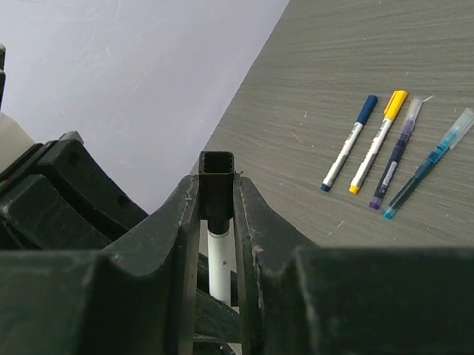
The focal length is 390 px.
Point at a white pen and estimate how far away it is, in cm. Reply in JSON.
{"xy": [398, 97], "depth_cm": 47.7}
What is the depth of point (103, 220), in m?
0.196
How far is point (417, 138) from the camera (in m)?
0.439
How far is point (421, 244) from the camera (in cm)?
37.6
